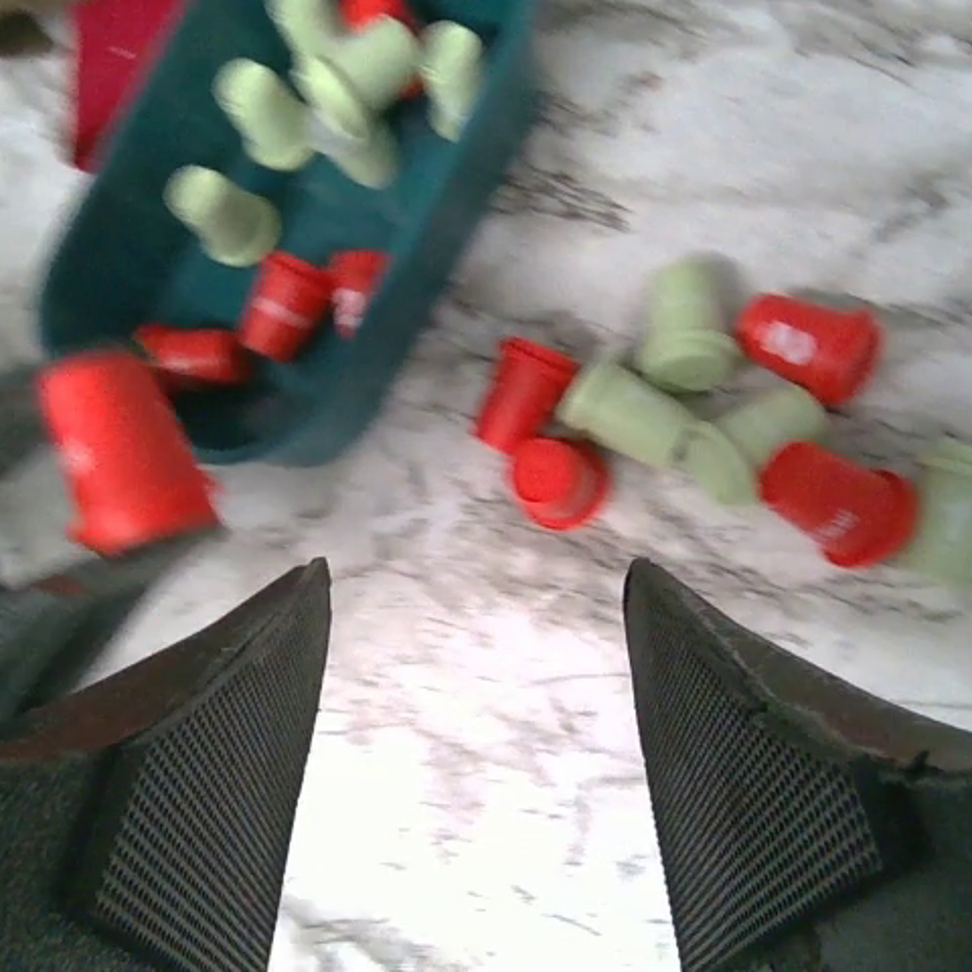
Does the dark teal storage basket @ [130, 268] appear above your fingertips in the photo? Yes.
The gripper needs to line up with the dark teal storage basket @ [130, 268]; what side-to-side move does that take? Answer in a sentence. The left-right offset of the dark teal storage basket with respect to the end effector is 164 millimeters to the left.
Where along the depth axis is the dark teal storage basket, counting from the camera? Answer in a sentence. The camera is separated from the dark teal storage basket by 374 millimeters.
